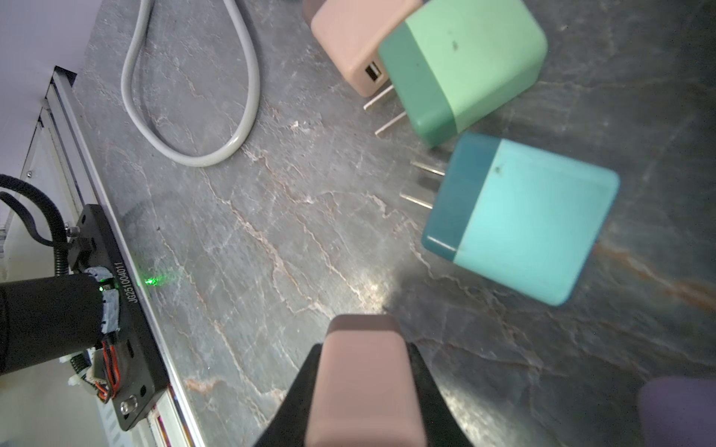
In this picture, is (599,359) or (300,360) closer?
(599,359)

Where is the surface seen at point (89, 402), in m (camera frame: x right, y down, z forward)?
(-0.279, 0.180, 0.258)

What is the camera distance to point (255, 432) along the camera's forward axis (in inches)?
6.21

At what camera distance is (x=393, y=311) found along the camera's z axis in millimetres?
120

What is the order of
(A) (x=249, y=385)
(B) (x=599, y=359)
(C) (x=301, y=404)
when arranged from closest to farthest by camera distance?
(C) (x=301, y=404) < (B) (x=599, y=359) < (A) (x=249, y=385)

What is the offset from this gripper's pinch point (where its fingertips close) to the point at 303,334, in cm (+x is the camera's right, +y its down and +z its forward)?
(-3.2, 1.3, 4.9)

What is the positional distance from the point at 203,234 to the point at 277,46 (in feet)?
0.44

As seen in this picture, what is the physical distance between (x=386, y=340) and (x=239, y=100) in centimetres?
17.3

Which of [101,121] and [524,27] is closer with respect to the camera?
[524,27]

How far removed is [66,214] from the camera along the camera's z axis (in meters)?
0.29

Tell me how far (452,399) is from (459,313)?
1.35 inches

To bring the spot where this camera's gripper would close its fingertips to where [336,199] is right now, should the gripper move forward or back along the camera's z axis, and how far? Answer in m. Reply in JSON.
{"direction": "forward", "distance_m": 0.042}

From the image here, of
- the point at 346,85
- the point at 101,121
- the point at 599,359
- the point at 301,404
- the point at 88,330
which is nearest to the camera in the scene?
the point at 301,404

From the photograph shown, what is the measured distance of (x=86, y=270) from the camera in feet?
0.77

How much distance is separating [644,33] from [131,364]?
0.36 m

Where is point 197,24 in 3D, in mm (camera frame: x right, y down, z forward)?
(-131, -142, 200)

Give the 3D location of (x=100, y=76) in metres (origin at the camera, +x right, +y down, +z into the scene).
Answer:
(-0.291, -0.145, 0.280)

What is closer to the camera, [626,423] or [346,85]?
[626,423]

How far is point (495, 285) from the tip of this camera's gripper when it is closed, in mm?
60

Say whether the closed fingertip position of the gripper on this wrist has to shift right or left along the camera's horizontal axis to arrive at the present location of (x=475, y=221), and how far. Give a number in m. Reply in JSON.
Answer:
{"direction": "right", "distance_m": 0.038}

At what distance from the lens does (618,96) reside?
0.286 feet

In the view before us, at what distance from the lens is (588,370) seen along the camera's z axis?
8.8cm

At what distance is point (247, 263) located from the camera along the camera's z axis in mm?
165

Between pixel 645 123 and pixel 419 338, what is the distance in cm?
11.0

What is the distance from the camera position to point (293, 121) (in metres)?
0.15

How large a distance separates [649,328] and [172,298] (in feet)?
0.91

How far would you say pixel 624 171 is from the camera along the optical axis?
86 millimetres
